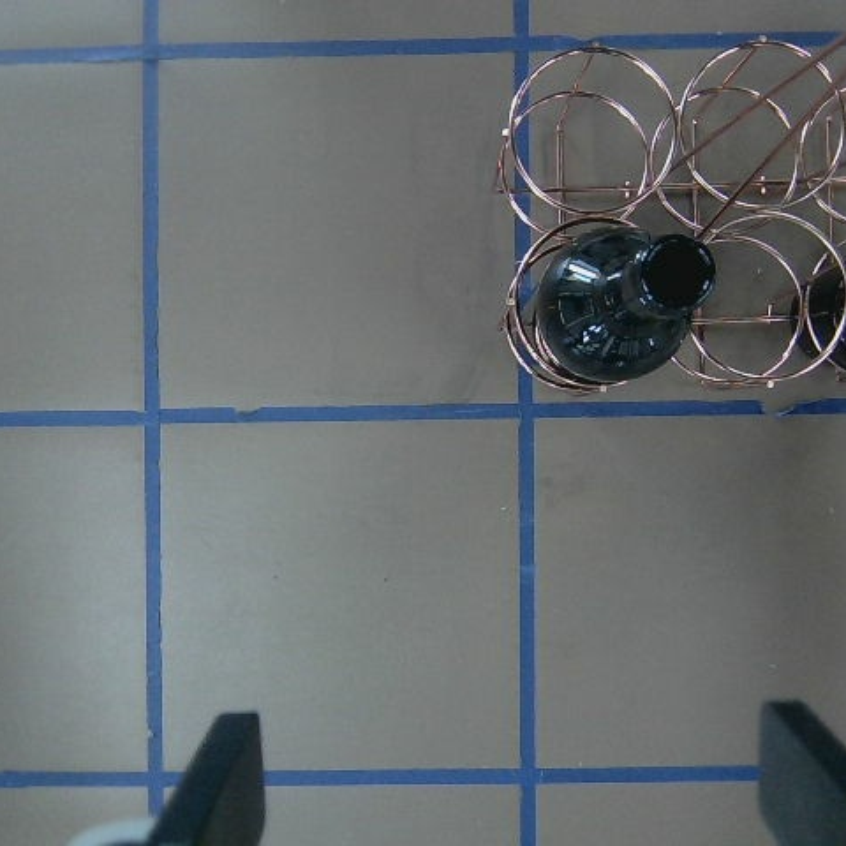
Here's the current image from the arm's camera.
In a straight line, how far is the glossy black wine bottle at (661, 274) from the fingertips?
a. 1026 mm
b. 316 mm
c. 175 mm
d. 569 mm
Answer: c
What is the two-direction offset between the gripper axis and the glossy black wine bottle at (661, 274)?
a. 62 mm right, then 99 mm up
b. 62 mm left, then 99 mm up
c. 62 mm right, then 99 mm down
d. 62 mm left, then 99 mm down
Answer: a
